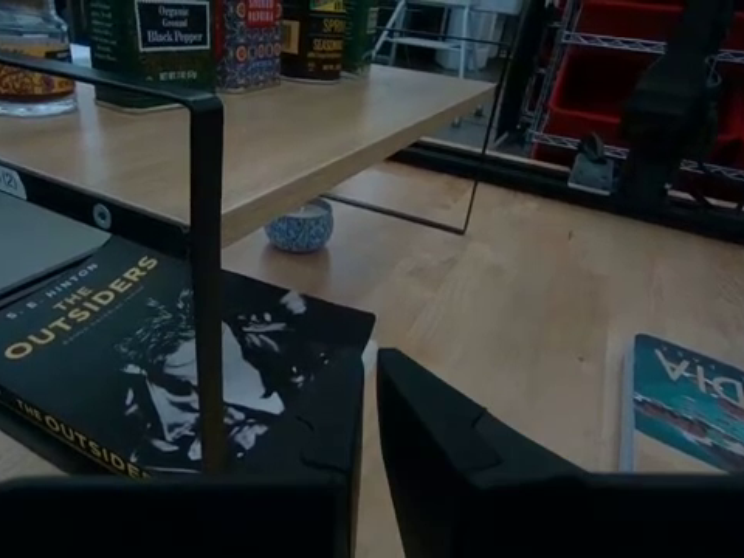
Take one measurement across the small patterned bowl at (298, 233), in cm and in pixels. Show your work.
Real size ≈ 5.8 cm
Edges: (275, 245), (332, 216)
Size in pixels = √((332 - 275)² + (245 - 216)²) = 64 px
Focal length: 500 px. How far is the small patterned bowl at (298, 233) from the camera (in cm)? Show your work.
Depth = focal length · real size / size in pixels = 500 · 5.8 / 64 = 45.3 cm
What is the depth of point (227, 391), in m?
0.258
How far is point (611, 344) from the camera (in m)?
0.367
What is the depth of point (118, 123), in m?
0.209
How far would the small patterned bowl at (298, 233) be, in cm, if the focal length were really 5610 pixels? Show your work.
Depth = focal length · real size / size in pixels = 5610 · 5.8 / 64 = 508.4 cm
